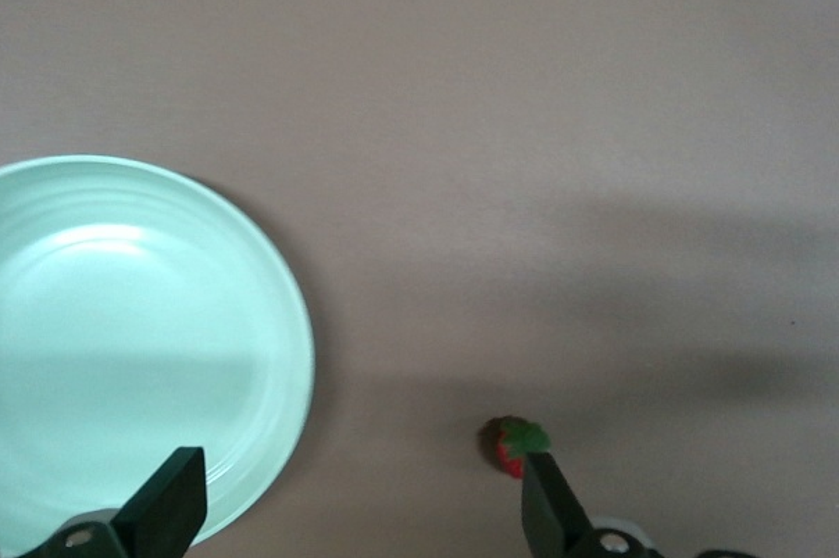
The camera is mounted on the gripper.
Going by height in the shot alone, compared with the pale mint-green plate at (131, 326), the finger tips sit lower.
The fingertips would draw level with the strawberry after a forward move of 13 centimeters.
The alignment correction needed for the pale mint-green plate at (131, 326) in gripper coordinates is 13 centimeters to the left and 3 centimeters up.
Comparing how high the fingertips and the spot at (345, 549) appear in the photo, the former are higher.
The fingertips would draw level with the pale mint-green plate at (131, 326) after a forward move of 11 centimeters.
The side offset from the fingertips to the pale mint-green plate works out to 13 centimeters to the left.
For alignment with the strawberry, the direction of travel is right.
